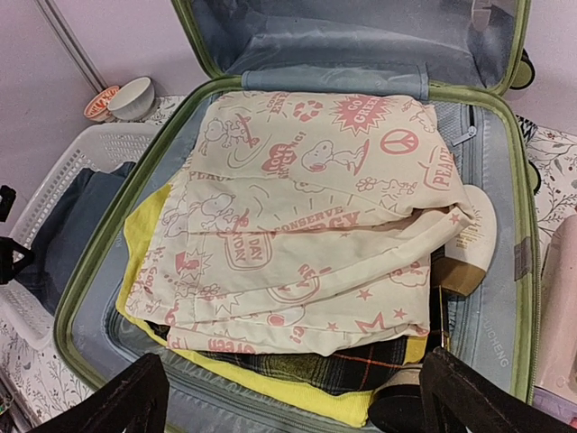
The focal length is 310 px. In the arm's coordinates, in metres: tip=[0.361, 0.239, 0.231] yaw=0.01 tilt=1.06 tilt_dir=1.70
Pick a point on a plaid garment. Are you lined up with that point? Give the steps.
Plaid garment: at (357, 369)
Spot straight below the gripper: (328, 385)
Offset right in the picture ≈ 0.019 m
Offset up in the picture ≈ 0.009 m
Picture right, in the arm's axes = (cos(yaw), sin(yaw)) = (cos(0.01), sin(0.01)) = (1.000, 0.010)
Picture up, in the arm's axes = (-sin(yaw), cos(yaw)) = (-0.010, 1.000)
Move = offset right · picture right + offset up · picture up = 0.019 · (1.000, 0.010) + 0.009 · (-0.010, 1.000) = (0.019, 0.009) m
Goal = tip + move = (0.361, 0.239) + (0.019, 0.009) = (0.380, 0.248) m
Length of the move = √(0.019² + 0.009²) = 0.021 m
Lined up (within 0.02 m)? 0.021 ≥ 0.02, so no
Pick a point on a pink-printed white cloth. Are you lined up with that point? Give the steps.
Pink-printed white cloth: at (311, 203)
Spot straight below the gripper: (328, 385)
Offset right in the picture ≈ -0.001 m
Offset up in the picture ≈ 0.125 m
Picture right, in the arm's axes = (cos(yaw), sin(yaw)) = (cos(0.01), sin(0.01)) = (1.000, 0.010)
Picture up, in the arm's axes = (-sin(yaw), cos(yaw)) = (-0.010, 1.000)
Move = offset right · picture right + offset up · picture up = -0.001 · (1.000, 0.010) + 0.125 · (-0.010, 1.000) = (-0.002, 0.125) m
Goal = tip + move = (0.361, 0.239) + (-0.002, 0.125) = (0.359, 0.364) m
Length of the move = √((-0.002)² + 0.125²) = 0.125 m
Lined up (within 0.02 m)? 0.125 ≥ 0.02, so no
